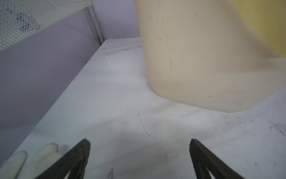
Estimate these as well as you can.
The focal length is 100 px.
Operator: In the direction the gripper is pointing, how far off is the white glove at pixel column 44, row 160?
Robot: 2.8 cm
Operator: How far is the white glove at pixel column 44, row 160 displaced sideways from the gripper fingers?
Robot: Left 13.9 cm
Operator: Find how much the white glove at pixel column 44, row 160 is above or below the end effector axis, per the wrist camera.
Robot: Down 6.8 cm
